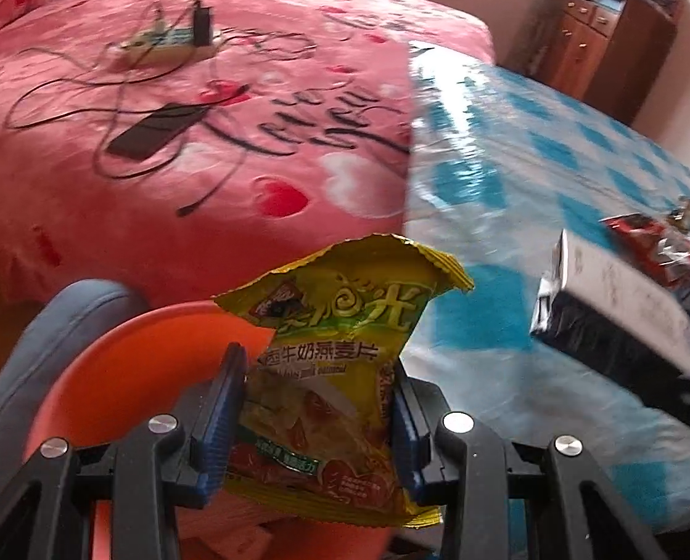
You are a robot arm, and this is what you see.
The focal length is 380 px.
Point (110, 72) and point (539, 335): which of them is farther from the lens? point (110, 72)
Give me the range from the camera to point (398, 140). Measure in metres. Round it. 0.45 metres
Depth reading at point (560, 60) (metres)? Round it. 1.63 metres
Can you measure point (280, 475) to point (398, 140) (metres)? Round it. 0.43 metres
